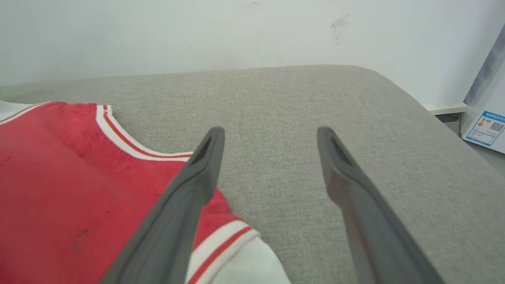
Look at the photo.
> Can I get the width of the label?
around 7.6cm
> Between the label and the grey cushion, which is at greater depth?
the label
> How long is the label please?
around 10.8cm
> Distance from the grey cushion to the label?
around 71.4cm
